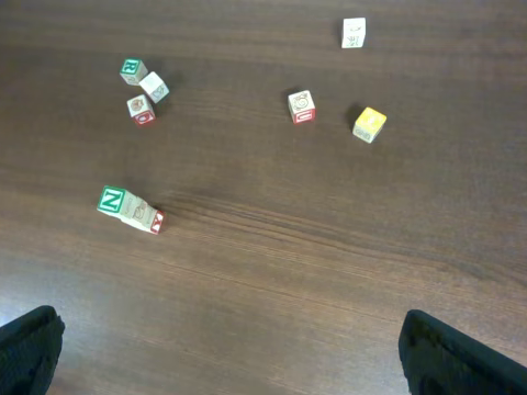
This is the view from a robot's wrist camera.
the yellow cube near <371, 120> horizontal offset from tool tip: 187 mm to the right.
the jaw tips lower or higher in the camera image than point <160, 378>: Higher.
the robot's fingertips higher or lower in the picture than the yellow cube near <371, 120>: Lower.
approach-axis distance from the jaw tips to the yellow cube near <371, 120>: 401 mm.
